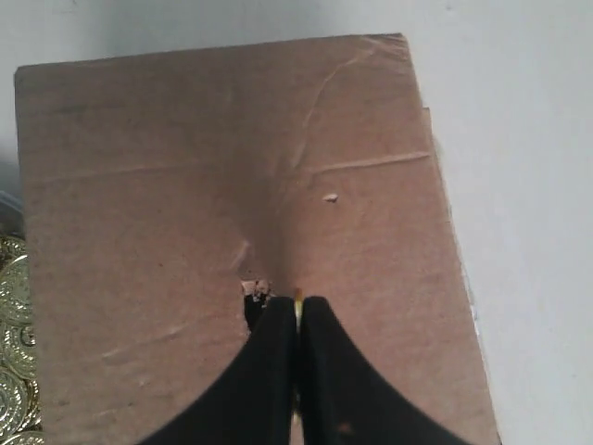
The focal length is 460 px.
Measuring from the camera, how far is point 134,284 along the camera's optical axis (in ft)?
0.485

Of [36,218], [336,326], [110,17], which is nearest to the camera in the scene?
[336,326]

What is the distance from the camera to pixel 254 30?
28.8 cm

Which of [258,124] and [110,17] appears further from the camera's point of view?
[110,17]

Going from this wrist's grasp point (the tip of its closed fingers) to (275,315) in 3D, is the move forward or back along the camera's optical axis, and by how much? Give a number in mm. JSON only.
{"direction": "back", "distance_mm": 17}

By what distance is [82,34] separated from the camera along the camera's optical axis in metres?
0.274

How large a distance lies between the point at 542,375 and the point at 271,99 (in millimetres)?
236

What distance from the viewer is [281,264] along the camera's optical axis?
15.5cm

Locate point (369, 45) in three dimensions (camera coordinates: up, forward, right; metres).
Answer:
(0.060, 0.172, 0.028)

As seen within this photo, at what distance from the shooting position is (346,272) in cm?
15.8

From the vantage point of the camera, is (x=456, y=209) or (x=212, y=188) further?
(x=456, y=209)

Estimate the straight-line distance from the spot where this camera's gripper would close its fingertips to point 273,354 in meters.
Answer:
0.034

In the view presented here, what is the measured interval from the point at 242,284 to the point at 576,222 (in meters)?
0.243

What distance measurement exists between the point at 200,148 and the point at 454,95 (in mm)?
203

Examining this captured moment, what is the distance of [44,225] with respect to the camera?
0.483 ft

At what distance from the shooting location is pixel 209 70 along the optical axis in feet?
0.533

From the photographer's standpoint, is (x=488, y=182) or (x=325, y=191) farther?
(x=488, y=182)

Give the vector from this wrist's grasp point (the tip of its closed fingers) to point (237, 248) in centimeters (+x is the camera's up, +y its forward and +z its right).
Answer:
(1.7, 3.4, -1.9)

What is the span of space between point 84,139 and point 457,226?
0.714ft

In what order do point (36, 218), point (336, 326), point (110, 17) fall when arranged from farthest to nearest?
point (110, 17)
point (36, 218)
point (336, 326)

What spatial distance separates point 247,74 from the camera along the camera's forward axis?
0.539 feet

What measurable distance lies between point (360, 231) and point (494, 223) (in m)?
0.162

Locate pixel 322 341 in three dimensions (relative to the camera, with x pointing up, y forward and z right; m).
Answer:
(-0.027, 0.092, 0.006)

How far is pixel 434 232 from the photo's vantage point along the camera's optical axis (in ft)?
0.541

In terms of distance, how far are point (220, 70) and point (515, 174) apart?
215 mm

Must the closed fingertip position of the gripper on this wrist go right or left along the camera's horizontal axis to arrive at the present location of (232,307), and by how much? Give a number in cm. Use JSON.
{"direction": "left", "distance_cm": 2.0}

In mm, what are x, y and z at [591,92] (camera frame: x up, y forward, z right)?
(76, 312, 200)
